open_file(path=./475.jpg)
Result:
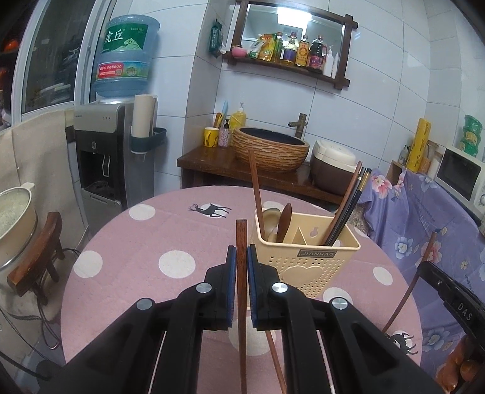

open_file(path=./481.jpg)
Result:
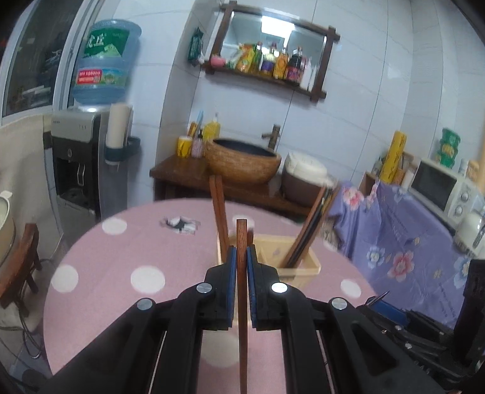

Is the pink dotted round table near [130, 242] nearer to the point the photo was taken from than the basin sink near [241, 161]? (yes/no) yes
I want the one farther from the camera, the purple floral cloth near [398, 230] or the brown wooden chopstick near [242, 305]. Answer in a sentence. The purple floral cloth lies farther out.
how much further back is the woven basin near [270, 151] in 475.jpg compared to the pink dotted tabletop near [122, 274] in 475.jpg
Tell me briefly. Close to 0.505m.
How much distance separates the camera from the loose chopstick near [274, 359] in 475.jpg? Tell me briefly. 0.197m or so.
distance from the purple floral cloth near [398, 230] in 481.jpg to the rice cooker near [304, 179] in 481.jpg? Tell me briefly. approx 0.615m
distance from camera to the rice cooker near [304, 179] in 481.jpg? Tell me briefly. Somewhere near 0.752m.
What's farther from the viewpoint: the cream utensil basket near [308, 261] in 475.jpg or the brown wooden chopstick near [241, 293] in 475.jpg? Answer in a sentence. The cream utensil basket is deeper.
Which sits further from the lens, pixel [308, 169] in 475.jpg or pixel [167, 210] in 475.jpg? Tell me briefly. Pixel [308, 169] in 475.jpg.
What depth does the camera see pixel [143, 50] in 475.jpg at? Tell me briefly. Maybe 0.536m.
